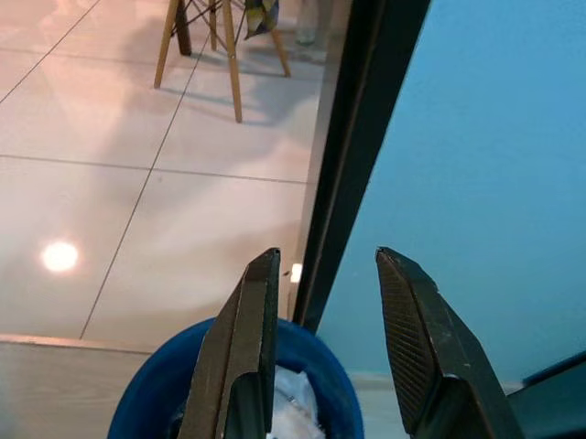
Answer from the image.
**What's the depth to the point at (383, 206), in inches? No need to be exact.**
12 in

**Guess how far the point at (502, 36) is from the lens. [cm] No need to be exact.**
19 cm

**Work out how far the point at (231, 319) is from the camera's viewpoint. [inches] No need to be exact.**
3 in

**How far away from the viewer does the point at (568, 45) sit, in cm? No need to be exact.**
19 cm

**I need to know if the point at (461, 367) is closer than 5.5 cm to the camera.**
Nope

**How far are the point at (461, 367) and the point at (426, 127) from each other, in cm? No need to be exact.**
19 cm

